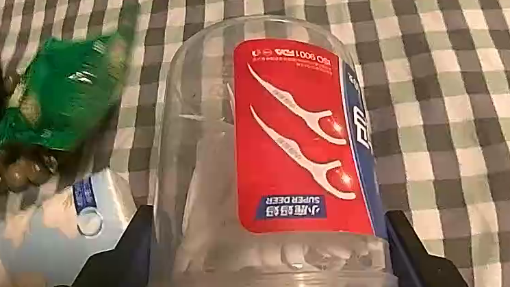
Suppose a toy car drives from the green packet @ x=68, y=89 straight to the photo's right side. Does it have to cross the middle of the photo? yes
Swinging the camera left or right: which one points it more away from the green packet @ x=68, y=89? right
